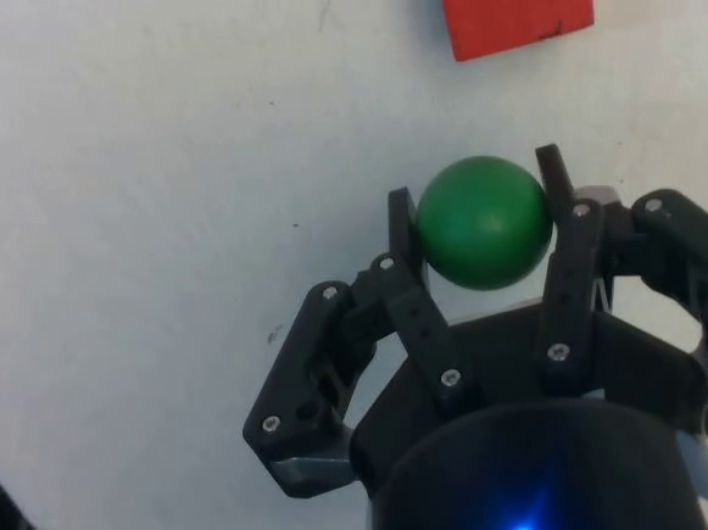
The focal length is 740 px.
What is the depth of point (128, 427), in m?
0.46
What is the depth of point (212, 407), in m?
0.45
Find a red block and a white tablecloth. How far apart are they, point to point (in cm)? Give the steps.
Red block: pixel (516, 26), depth ≈ 25.8 cm
White tablecloth: pixel (184, 182), depth ≈ 35.8 cm
Difference in the image plane ≈ 14.8 cm
Depth difference = 35.8 − 25.8 = 10.0 cm
Distance = √(difference in the image plane² + depth difference²) = √(14.8² + 10.0²) = 17.9 cm
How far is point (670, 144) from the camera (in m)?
0.33
